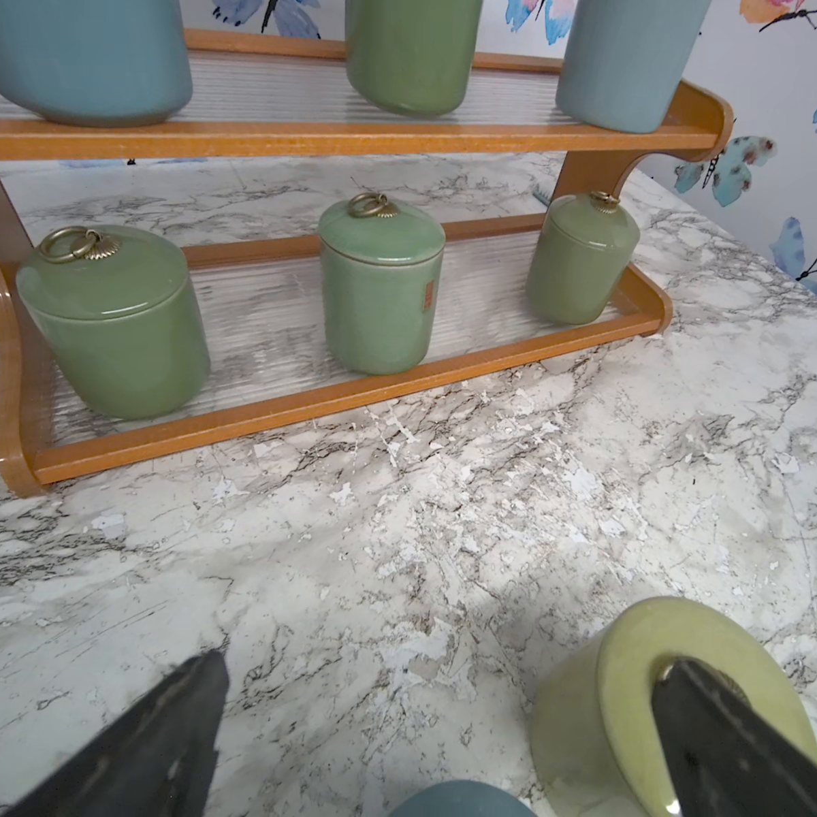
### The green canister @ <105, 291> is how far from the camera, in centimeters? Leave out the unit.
21.9

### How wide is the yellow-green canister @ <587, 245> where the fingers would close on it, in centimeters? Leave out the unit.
7.1

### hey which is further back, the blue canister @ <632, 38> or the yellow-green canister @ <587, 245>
yellow-green canister

